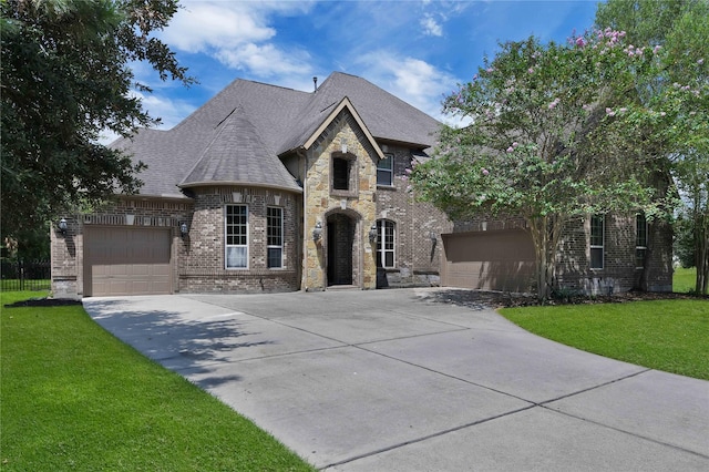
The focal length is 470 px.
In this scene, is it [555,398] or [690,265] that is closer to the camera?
[555,398]

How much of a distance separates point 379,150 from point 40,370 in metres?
14.8

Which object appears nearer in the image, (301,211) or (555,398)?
(555,398)

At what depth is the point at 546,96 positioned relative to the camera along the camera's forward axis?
40.0 ft

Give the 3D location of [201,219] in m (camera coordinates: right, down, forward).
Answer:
(-5.30, -0.56, 16.31)

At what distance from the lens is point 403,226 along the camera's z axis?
67.1ft

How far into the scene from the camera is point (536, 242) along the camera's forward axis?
1420 centimetres

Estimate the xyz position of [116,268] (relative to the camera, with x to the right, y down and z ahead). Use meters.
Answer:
(-8.02, 1.10, 15.92)

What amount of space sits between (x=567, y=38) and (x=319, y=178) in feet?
30.2

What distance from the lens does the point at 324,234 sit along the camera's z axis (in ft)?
57.6

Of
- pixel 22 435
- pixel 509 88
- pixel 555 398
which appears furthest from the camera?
pixel 509 88

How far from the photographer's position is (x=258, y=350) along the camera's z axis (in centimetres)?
738

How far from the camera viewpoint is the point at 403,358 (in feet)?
23.1

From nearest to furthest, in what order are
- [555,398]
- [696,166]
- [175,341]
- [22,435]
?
[22,435] < [555,398] < [175,341] < [696,166]

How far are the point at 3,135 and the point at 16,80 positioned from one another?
1136 mm

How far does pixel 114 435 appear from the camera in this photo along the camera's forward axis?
12.8 feet

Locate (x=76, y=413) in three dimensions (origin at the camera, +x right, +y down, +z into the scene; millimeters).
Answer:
(-2584, 1655, 4395)

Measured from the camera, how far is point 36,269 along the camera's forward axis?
21.9 metres

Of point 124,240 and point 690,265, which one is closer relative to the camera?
point 124,240

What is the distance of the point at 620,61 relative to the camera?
11.8m

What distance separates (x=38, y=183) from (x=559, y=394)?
686cm

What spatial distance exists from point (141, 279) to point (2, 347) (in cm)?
921

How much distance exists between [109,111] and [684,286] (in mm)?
25936
